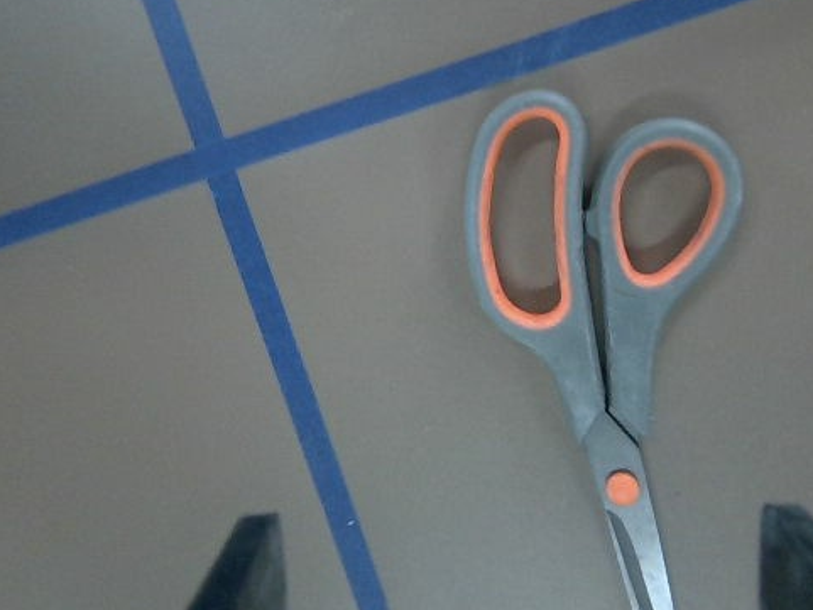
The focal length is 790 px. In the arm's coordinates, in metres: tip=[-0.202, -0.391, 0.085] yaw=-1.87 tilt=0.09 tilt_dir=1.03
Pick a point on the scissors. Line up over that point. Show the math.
Scissors: pixel (607, 396)
Going straight down, the gripper lands at: (524, 410)
Gap right in the picture ~ 0.025 m
Gap up in the picture ~ 0.006 m
Picture right, in the arm's axes = (cos(yaw), sin(yaw)) = (cos(-1.87), sin(-1.87)) = (-0.295, -0.956)
Picture up, in the arm's axes = (-sin(yaw), cos(yaw)) = (0.956, -0.295)
Move = gap right * picture right + gap up * picture up = 0.025 * (-0.295, -0.956) + 0.006 * (0.956, -0.295) = (-0.002, -0.026) m
Goal = tip + move = (-0.202, -0.391) + (-0.002, -0.026) = (-0.204, -0.417) m
Distance to move = sqrt((-0.002)**2 + (-0.026)**2) = 0.026 m
Lined up to begin with (within 0.02 m)? 0.026 >= 0.02, so no
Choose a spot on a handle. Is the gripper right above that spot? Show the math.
Handle: pixel (558, 333)
Going straight down, the gripper lands at: (524, 410)
Gap right in the picture ~ 0.011 m
Gap up in the picture ~ 0.026 m
Picture right, in the arm's axes = (cos(yaw), sin(yaw)) = (cos(-1.87), sin(-1.87)) = (-0.295, -0.956)
Picture up, in the arm's axes = (-sin(yaw), cos(yaw)) = (0.956, -0.295)
Move = gap right * picture right + gap up * picture up = 0.011 * (-0.295, -0.956) + 0.026 * (0.956, -0.295) = (0.022, -0.018) m
Goal = tip + move = (-0.202, -0.391) + (0.022, -0.018) = (-0.180, -0.409) m
Distance to move = sqrt(0.022**2 + (-0.018)**2) = 0.028 m
Lined up (within 0.02 m)? 0.028 >= 0.02, so no
